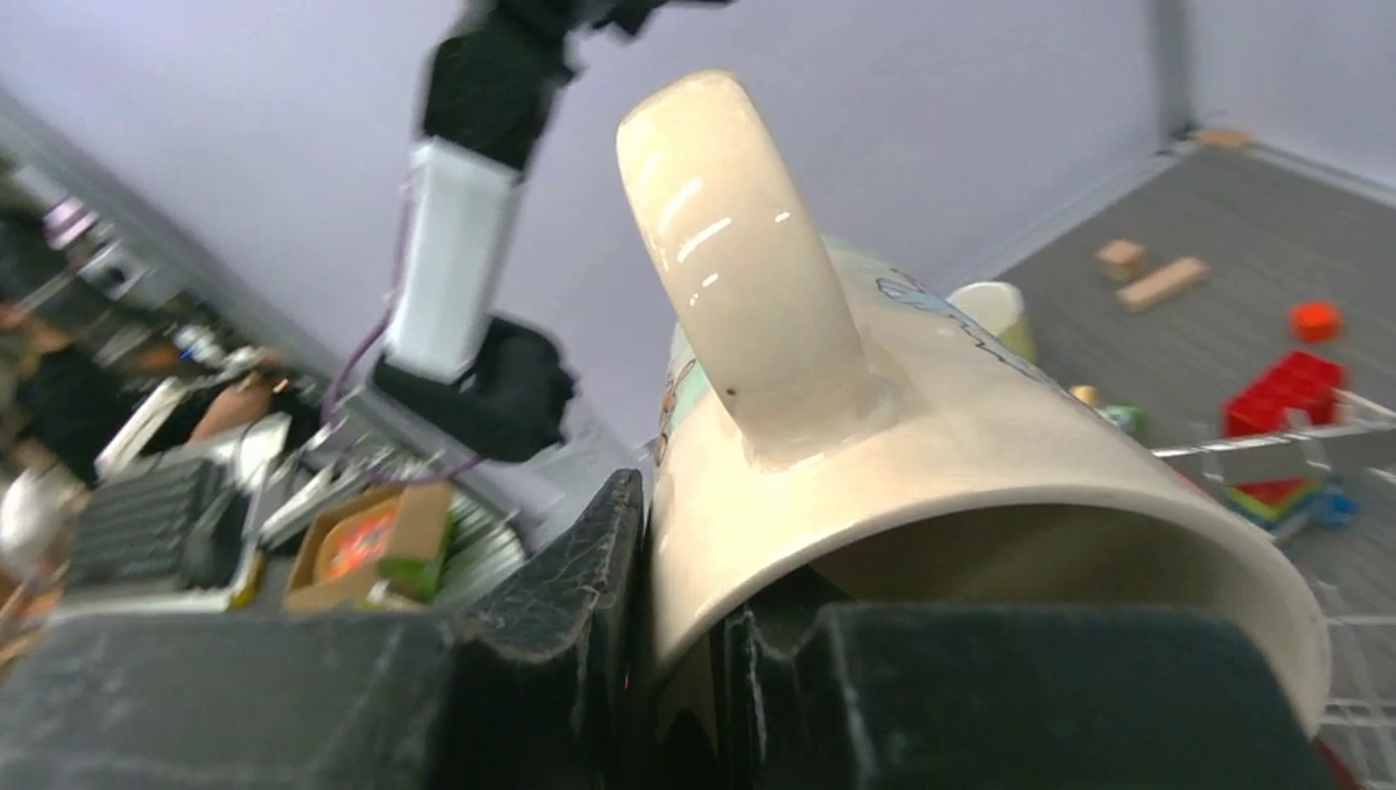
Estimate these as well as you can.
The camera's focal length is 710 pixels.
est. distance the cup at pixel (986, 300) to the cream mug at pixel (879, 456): 70.3cm
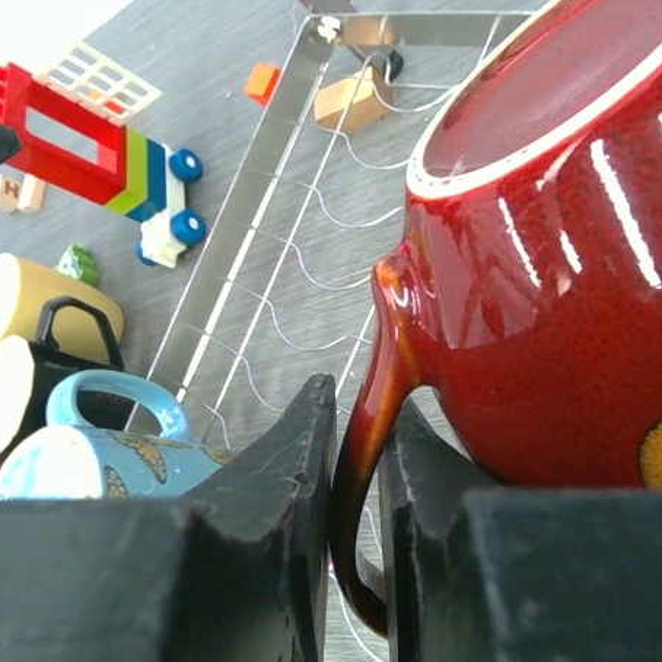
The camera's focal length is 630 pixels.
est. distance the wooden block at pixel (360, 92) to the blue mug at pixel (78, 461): 29.7cm
